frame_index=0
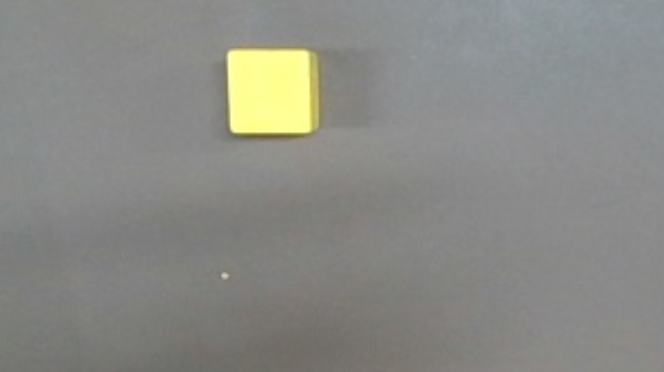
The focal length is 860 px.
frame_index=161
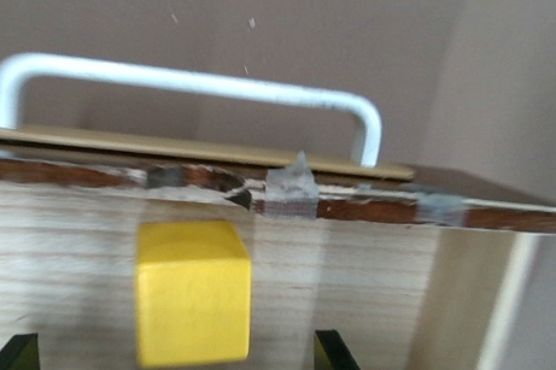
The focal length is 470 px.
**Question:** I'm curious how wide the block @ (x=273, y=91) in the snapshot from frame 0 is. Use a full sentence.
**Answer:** The span of the block @ (x=273, y=91) in the snapshot from frame 0 from edge to edge is 55 mm.

